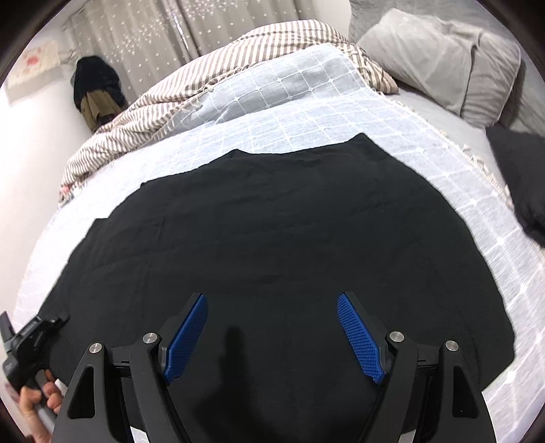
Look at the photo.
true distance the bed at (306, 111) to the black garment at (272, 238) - 411 millimetres
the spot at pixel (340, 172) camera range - 243 millimetres
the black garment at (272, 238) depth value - 189 millimetres
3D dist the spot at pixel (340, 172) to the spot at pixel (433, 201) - 119 millimetres
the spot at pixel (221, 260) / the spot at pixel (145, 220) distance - 149 millimetres
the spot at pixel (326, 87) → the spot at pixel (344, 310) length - 635 millimetres
